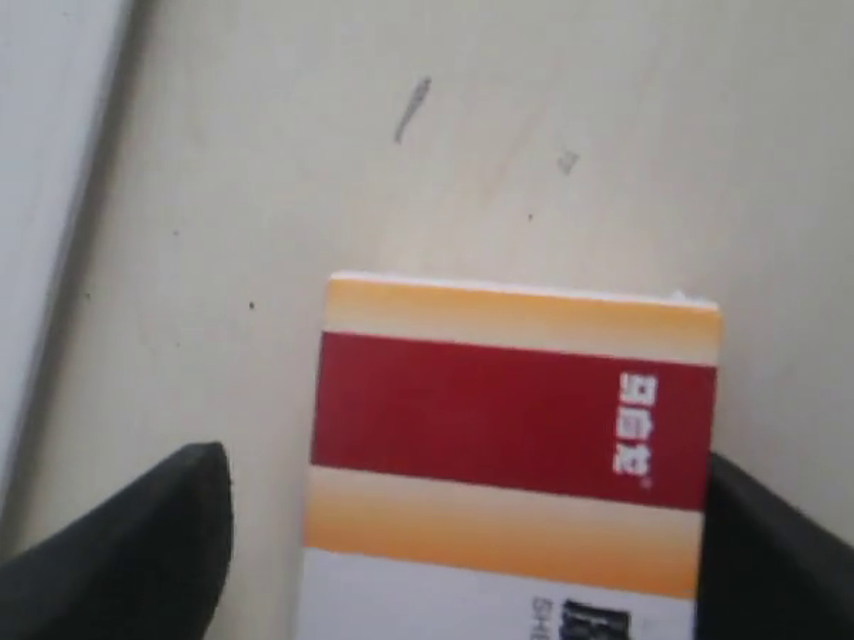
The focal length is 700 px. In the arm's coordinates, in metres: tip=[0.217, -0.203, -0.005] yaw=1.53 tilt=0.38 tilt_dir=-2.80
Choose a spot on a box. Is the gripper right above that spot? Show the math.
Box: pixel (512, 472)
Spot straight below the gripper: (461, 497)
Gap right in the image: about 0.011 m
Gap up in the image: about 0.009 m
Image right, in the arm's axes = (cos(yaw), sin(yaw)) = (cos(1.53), sin(1.53)) = (0.041, 0.999)
Image up, in the arm's axes = (-sin(yaw), cos(yaw)) = (-0.999, 0.041)
Move = gap right * image right + gap up * image up = 0.011 * (0.041, 0.999) + 0.009 * (-0.999, 0.041) = (-0.009, 0.011) m
Goal = tip + move = (0.217, -0.203) + (-0.009, 0.011) = (0.208, -0.192) m
Distance to move = sqrt((-0.009)^2 + 0.011^2) = 0.014 m
Lined up (within 0.02 m)? 0.014 < 0.02, so yes
